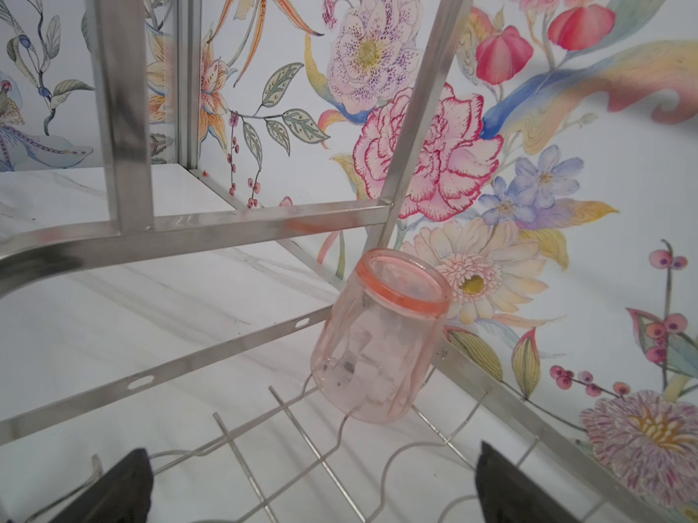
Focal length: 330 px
From the camera's viewpoint, does the rack at pixel (43,253) sit closer or farther than the pink tumbler?
closer
Which way does the rack at pixel (43,253) need to move, left or right, to be horizontally centred in the photo?
right
From the viewpoint of the camera, is the pink tumbler to the right or left of the rack at pixel (43,253)?
right
What's the vertical direction in the image for the gripper to approach the rack at pixel (43,253)?
up
